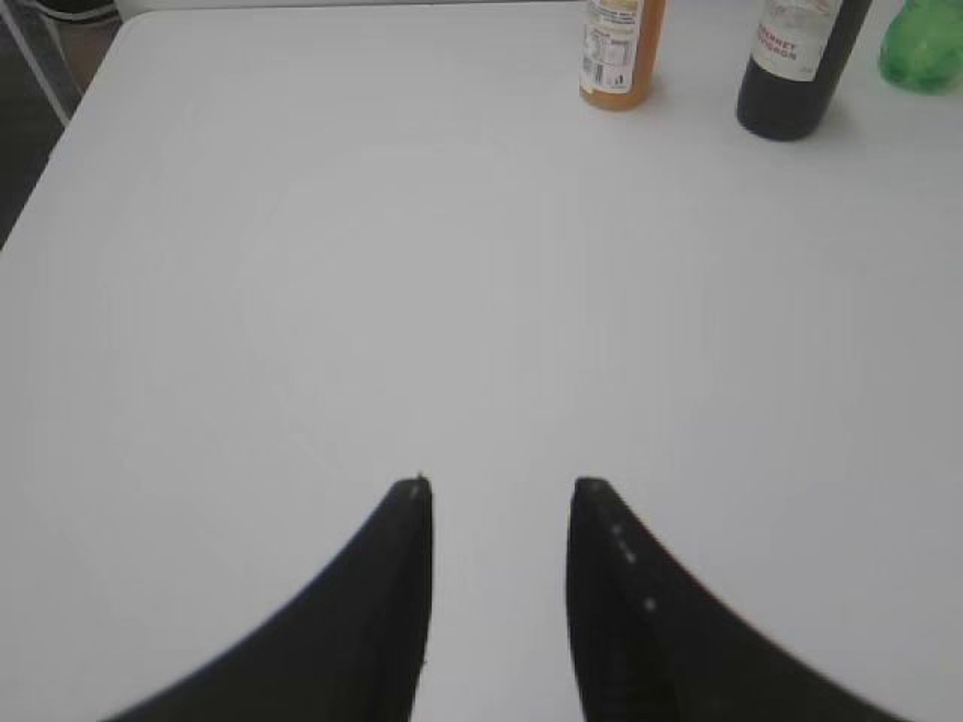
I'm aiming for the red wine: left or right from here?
Right.
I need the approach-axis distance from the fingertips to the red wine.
Approx. 386 millimeters.
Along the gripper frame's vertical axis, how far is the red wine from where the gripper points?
Up 87 millimeters.
